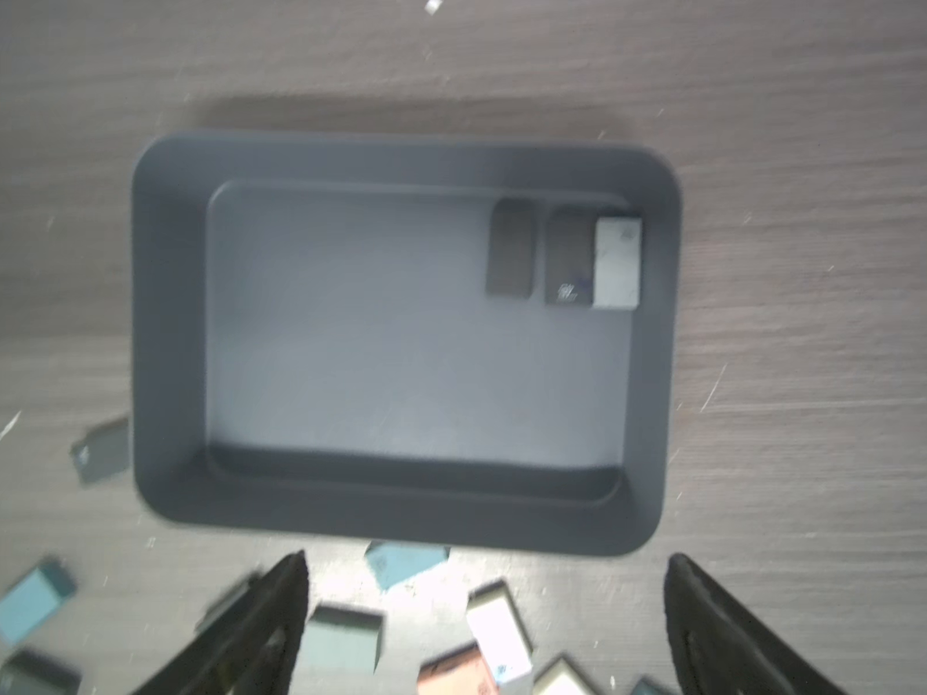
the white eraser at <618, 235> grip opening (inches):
1.0
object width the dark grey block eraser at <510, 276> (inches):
1.0
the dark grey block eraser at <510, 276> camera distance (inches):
8.8
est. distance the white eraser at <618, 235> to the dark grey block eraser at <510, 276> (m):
0.063
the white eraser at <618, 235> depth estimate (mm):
212
